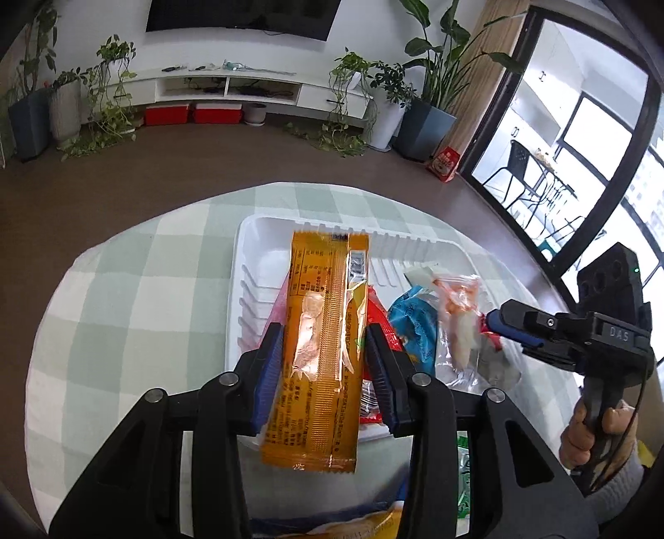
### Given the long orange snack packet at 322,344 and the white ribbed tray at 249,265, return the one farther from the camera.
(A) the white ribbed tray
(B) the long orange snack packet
A

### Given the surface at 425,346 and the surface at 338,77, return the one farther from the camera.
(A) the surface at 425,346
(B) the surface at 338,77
B

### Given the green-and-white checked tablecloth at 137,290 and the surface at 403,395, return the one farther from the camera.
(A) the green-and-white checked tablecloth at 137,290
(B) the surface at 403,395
A

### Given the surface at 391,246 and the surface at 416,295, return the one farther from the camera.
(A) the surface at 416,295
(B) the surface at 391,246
B

